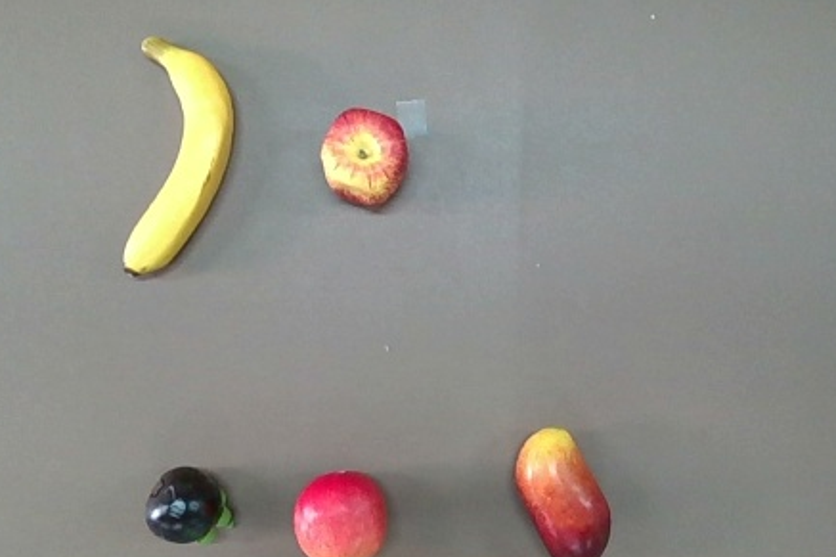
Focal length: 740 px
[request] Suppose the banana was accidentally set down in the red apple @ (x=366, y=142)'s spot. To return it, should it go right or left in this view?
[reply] Left.
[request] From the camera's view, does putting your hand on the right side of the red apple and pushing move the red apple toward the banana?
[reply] Yes.
